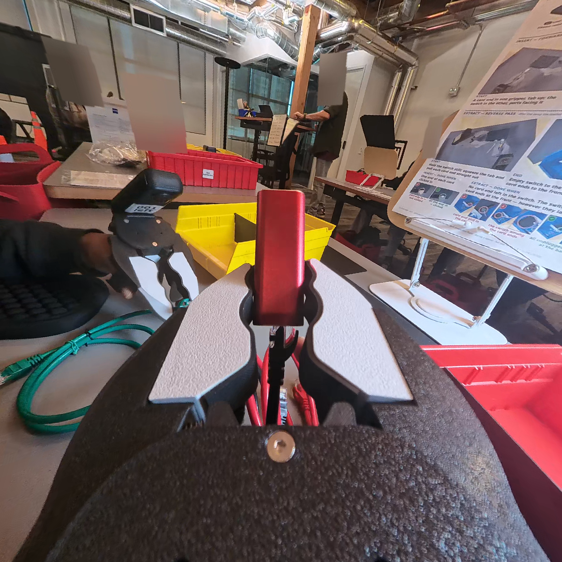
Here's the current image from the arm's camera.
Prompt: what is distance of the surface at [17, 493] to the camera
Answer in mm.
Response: Roughly 172 millimetres from the viewpoint.

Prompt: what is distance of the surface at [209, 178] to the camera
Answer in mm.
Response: Roughly 898 millimetres from the viewpoint.

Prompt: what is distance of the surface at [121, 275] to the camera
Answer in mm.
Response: Roughly 282 millimetres from the viewpoint.

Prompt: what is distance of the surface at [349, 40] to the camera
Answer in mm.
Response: Roughly 3632 millimetres from the viewpoint.

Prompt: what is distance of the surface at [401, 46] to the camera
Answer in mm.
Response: Roughly 3775 millimetres from the viewpoint.

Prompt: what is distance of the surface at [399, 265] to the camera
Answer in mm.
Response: Roughly 2489 millimetres from the viewpoint.

